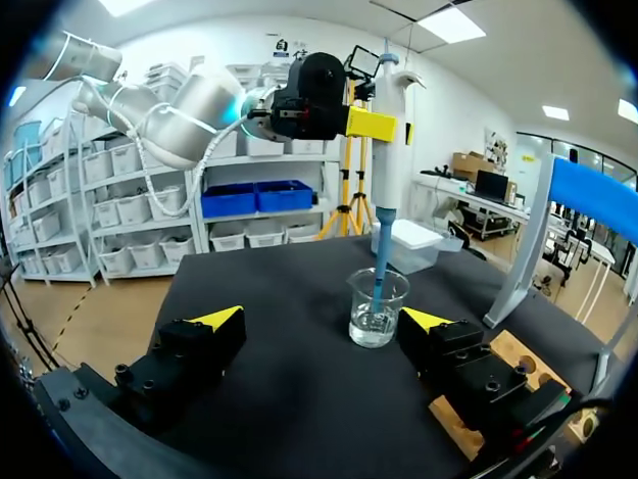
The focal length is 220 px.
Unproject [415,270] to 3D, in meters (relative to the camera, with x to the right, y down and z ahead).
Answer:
(0.192, 0.062, 0.396)

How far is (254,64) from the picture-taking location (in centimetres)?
120.6

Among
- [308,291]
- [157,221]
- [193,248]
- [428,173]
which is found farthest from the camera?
[428,173]

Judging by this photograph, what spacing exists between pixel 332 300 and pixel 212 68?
404 millimetres

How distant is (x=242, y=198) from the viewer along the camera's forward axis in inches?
57.27

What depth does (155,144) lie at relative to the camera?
22.7 centimetres

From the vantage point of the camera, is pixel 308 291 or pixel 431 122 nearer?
pixel 308 291

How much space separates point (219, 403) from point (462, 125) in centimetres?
393.8

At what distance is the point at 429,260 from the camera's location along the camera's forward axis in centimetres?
40.4

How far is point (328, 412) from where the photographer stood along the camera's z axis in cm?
15.6

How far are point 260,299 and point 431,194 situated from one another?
270.3 cm

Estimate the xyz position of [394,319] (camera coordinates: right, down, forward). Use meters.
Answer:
(0.083, 0.089, 0.218)

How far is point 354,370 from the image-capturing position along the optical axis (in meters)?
0.204

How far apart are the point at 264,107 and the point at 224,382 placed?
1.132 ft

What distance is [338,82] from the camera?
7.94 inches

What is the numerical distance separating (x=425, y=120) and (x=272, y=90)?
2893 mm

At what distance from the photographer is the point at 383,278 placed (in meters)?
0.222

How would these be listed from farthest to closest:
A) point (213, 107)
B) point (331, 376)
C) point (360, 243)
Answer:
point (360, 243) > point (213, 107) > point (331, 376)

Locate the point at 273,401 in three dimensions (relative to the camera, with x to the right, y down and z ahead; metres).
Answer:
(-0.046, 0.159, 0.164)

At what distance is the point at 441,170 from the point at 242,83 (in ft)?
9.159

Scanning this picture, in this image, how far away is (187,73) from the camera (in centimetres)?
115.7

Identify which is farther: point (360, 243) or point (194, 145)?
point (360, 243)
